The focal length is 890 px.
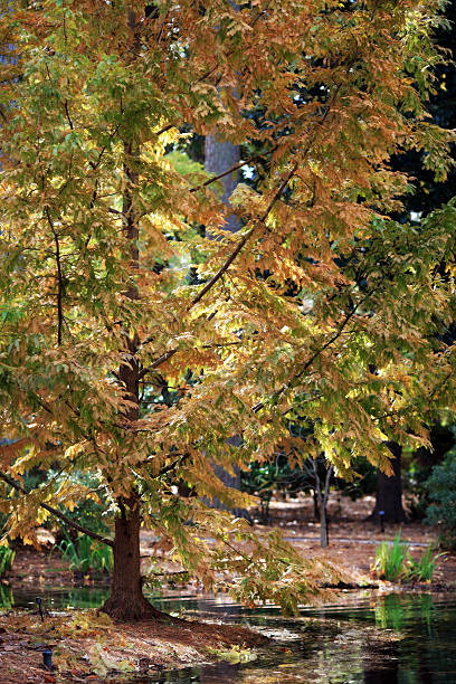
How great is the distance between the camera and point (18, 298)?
8.09m

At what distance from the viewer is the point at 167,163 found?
8.95m

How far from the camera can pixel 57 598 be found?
12.0 meters

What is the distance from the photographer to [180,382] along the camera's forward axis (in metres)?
9.05

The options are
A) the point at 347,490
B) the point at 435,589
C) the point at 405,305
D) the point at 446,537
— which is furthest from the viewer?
the point at 347,490

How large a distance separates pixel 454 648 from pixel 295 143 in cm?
470

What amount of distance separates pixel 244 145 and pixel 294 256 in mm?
12524

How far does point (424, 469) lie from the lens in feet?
79.0

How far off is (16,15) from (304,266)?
353 cm

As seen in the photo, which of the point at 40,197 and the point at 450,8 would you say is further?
the point at 450,8

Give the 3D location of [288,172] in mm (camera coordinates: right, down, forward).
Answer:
(527, -1466, 7695)

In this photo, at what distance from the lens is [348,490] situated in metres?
24.1

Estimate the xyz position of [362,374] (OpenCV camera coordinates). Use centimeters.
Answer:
(126, 31, 830)

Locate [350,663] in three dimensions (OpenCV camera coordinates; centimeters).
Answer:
(102, 268, 741)

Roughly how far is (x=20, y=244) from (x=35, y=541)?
3157mm

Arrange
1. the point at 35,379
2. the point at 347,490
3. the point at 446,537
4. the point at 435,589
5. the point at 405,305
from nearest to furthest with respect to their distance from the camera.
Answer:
the point at 35,379 → the point at 405,305 → the point at 435,589 → the point at 446,537 → the point at 347,490

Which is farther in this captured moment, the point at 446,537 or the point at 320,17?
the point at 446,537

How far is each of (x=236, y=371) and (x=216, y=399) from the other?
0.72 m

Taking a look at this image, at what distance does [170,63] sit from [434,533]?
16113mm

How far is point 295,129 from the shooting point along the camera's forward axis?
297 inches

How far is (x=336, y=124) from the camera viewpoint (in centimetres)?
721

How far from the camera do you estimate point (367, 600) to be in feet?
39.7
